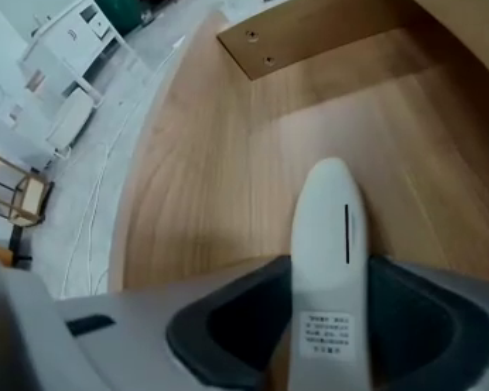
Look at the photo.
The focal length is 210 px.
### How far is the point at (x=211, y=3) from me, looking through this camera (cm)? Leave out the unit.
153.4

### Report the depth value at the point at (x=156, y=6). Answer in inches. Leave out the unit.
110.6

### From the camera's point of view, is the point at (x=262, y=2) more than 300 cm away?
no

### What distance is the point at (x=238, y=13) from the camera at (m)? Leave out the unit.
1.156

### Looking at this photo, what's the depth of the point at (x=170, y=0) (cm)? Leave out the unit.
255.5

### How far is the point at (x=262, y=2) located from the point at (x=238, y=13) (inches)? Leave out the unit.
7.1

